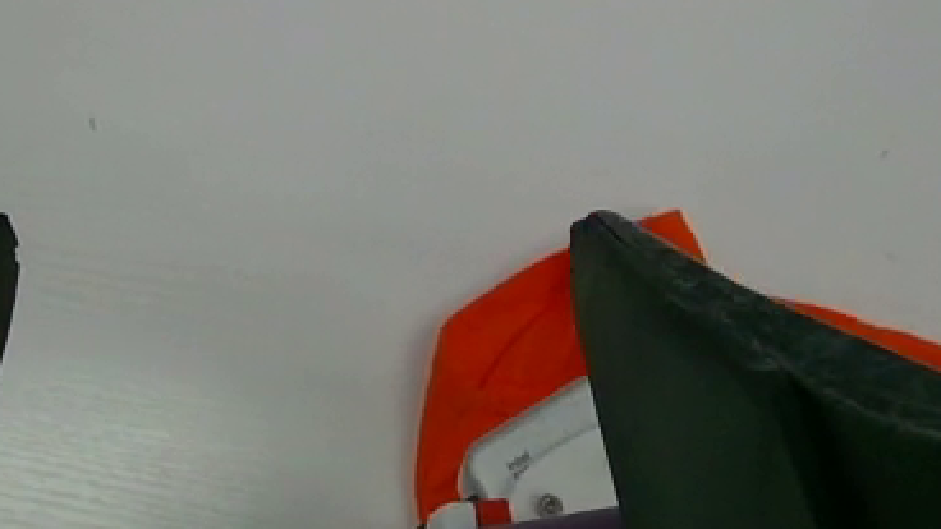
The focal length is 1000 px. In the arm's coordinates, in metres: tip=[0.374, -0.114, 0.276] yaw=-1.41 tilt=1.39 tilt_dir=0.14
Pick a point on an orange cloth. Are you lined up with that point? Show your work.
Orange cloth: at (510, 351)
Where the gripper would land, going straight down: (233, 496)
Gap right in the picture ~ 0.108 m
Gap up in the picture ~ 0.056 m
Picture right, in the arm's axes = (cos(yaw), sin(yaw)) = (cos(-1.41), sin(-1.41)) = (0.160, -0.987)
Picture up, in the arm's axes = (-sin(yaw), cos(yaw)) = (0.987, 0.160)
Move = gap right * picture right + gap up * picture up = 0.108 * (0.160, -0.987) + 0.056 * (0.987, 0.160) = (0.073, -0.098) m
Goal = tip + move = (0.374, -0.114) + (0.073, -0.098) = (0.447, -0.212) m
Length of the move = sqrt(0.073**2 + (-0.098)**2) = 0.122 m
Lined up (within 0.02 m)? 0.122 >= 0.02, so no
